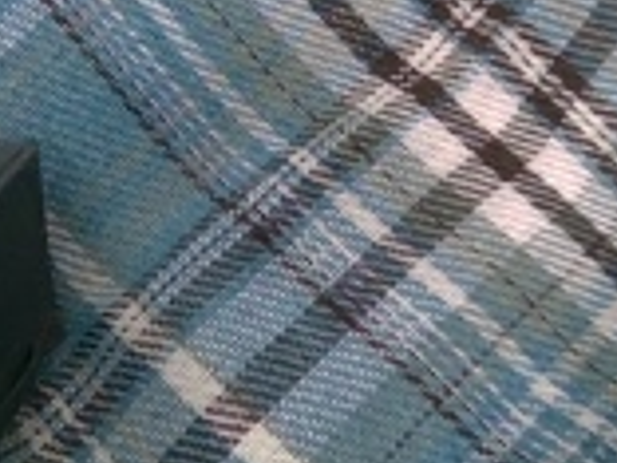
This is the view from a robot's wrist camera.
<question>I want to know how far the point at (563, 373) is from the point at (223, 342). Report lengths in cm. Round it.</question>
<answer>4 centimeters</answer>
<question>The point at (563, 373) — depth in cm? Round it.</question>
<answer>10 centimeters</answer>
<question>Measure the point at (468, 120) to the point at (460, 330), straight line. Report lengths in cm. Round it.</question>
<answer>3 centimeters</answer>
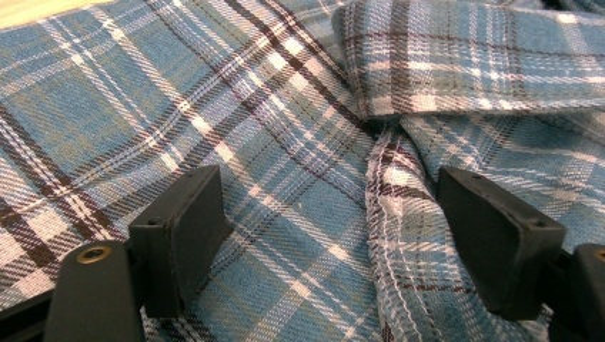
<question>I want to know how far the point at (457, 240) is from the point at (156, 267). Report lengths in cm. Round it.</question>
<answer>7 centimeters</answer>
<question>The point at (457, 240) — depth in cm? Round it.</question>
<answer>8 centimeters</answer>
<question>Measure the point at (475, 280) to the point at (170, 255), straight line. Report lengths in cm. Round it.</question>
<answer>7 centimeters</answer>
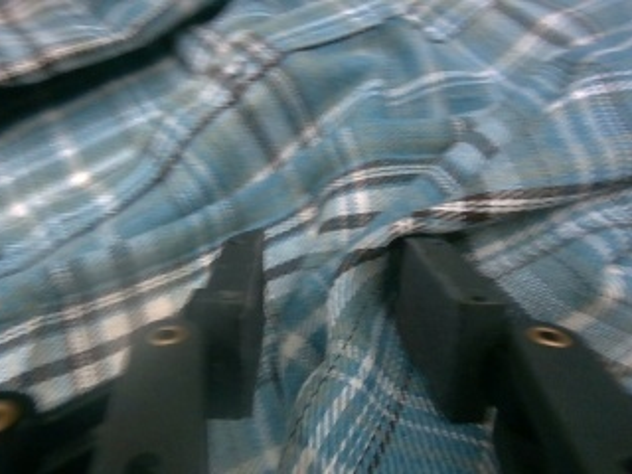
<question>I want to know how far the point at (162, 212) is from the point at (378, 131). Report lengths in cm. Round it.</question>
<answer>8 centimeters</answer>
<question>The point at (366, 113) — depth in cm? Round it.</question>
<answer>16 centimeters</answer>
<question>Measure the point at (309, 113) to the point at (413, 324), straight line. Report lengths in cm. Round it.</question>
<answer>10 centimeters</answer>
